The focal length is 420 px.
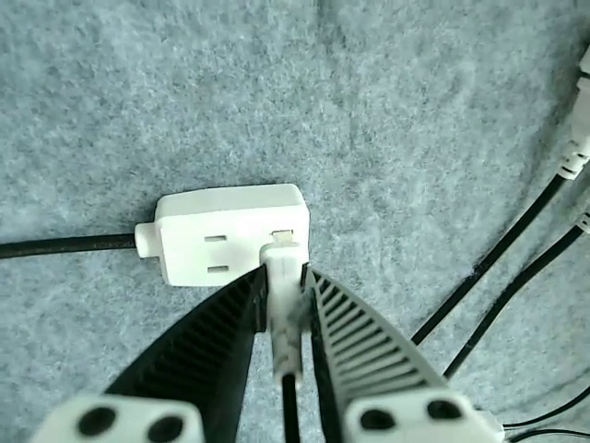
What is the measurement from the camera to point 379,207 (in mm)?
170

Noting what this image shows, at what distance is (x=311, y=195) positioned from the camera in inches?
6.23

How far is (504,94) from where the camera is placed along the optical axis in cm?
16.3

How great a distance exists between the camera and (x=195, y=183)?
5.62 inches

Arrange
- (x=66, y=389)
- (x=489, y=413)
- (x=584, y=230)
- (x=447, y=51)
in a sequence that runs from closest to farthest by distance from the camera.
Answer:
(x=447, y=51)
(x=66, y=389)
(x=584, y=230)
(x=489, y=413)

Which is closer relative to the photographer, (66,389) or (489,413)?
(66,389)

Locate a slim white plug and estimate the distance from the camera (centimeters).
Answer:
(284, 318), 12.1 centimeters

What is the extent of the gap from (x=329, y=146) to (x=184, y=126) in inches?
2.01

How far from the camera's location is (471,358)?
24.1 cm

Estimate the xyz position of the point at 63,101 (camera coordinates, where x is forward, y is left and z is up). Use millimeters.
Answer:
(120, 66, 34)

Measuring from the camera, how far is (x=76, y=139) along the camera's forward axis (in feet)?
0.412

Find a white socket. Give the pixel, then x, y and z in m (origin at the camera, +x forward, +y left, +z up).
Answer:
(213,217), at (0.132, 0.026, 0.002)

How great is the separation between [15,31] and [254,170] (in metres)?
0.077

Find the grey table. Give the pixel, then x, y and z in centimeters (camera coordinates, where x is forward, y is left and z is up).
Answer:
[415,111], at (15.4, -4.4, 4.1)

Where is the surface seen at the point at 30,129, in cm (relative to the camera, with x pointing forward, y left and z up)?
(12.1, 7.6, 2.7)

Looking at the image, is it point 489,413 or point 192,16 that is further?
point 489,413

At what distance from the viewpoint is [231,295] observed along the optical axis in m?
0.115

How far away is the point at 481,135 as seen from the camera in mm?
168

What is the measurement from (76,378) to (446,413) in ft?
0.486

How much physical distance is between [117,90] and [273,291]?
0.075 metres
